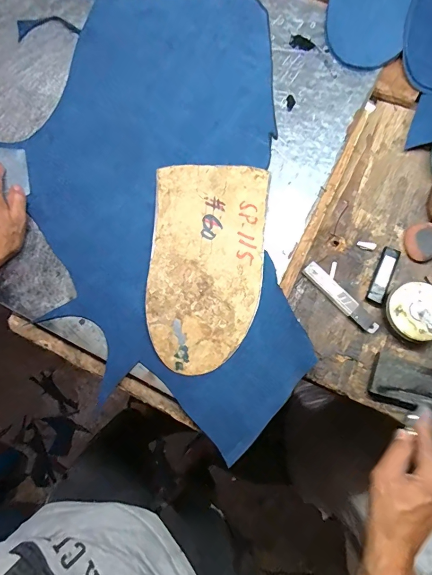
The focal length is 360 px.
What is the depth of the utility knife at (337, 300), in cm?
48.0
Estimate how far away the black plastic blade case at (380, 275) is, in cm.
48.1
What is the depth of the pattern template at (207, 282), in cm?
46.7
